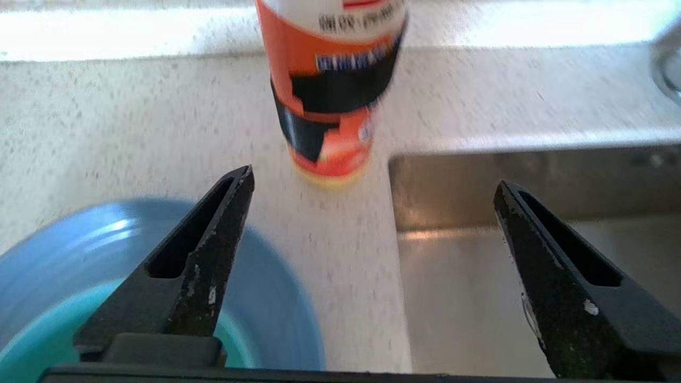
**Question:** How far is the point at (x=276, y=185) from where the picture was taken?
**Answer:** I'd estimate 0.239 m.

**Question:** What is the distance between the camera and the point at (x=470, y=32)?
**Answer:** It's about 0.289 m away.

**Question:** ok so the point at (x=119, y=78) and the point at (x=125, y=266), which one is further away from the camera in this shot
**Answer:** That would be the point at (x=119, y=78).

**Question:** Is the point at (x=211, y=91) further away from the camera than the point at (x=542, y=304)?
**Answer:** yes

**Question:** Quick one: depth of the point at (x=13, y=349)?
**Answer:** The depth is 0.149 m.

